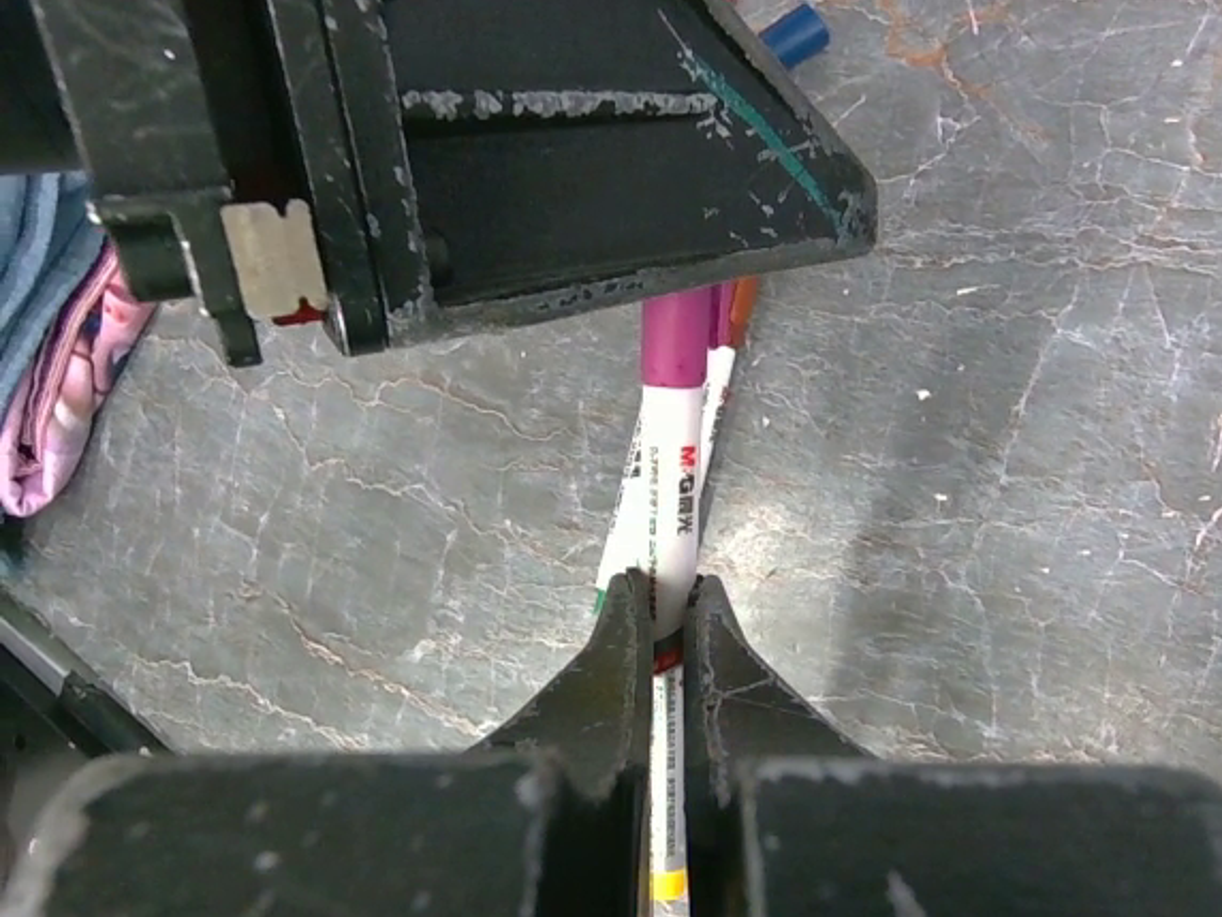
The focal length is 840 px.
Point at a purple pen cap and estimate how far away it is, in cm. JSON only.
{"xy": [680, 319], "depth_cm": 13.4}
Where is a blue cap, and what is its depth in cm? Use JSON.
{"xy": [800, 35], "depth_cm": 21.4}
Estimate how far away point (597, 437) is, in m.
0.239
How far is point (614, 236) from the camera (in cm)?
11.0
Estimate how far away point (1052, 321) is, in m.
0.198
